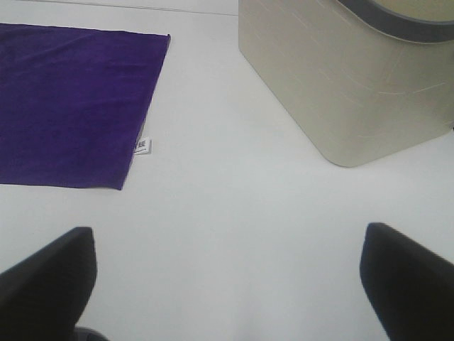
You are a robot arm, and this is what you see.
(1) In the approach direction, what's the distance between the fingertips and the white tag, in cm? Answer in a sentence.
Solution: In the pointing direction, the distance still to close between the jaws and the white tag is 33.8cm.
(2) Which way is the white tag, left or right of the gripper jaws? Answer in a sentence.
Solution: With the gripper as reference, the white tag sits to the left.
